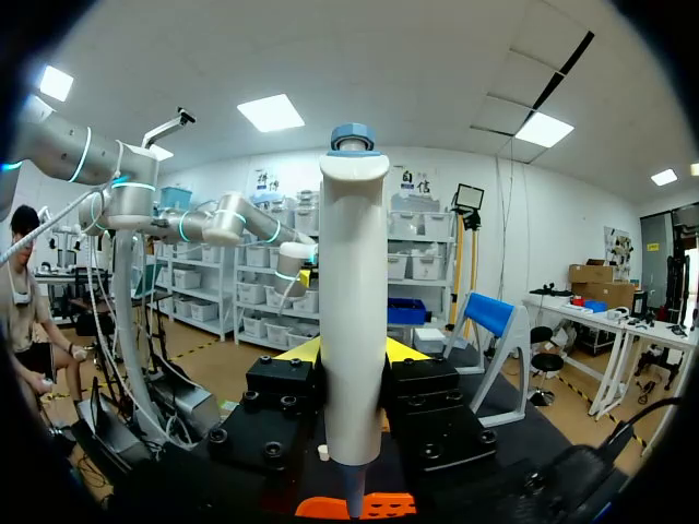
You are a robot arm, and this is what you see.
camera to the spot at column 237, row 168 distance pls
In feet, please.

10.2 feet

Relative to the camera, is the spot at column 466, row 224 nearer than the spot at column 192, row 154? (yes/no)

yes

How far does the spot at column 289, row 195 lie from the point of view of this shot? In feet, please.

9.6 feet

